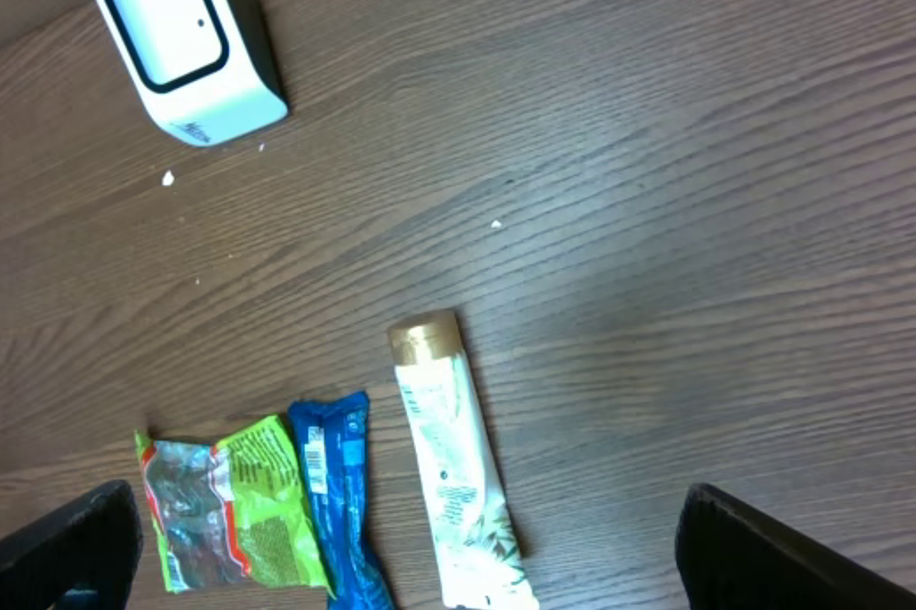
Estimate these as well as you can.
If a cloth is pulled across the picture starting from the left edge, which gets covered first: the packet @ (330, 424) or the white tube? The packet
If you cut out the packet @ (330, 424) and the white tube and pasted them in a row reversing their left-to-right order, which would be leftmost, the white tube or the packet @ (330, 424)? The white tube
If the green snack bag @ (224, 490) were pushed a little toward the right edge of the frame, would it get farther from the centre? No
